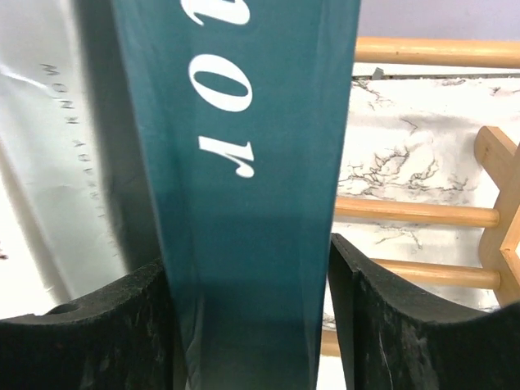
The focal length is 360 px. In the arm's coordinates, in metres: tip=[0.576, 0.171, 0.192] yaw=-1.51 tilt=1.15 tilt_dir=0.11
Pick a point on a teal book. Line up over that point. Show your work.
Teal book: pixel (250, 160)
Going straight down, the gripper lands at: (264, 239)
Offset right in the picture ~ 0.008 m (measured in the arm's xy plane; from this camera angle, the point appears left of the landing spot)
Offset up in the picture ~ 0.006 m
Picture right, in the arm's axes = (cos(yaw), sin(yaw)) = (cos(-1.51), sin(-1.51)) = (0.061, -0.998)
Picture up, in the arm's axes = (-sin(yaw), cos(yaw)) = (0.998, 0.061)
Move = offset right * picture right + offset up * picture up = 0.008 * (0.061, -0.998) + 0.006 * (0.998, 0.061) = (0.006, -0.008) m
Target = tip + move = (0.576, 0.171) + (0.006, -0.008) = (0.582, 0.163) m
Length of the move = sqrt(0.006**2 + (-0.008)**2) = 0.010 m
Lined up to begin with (within 0.02 m)? 0.010 < 0.02, so yes
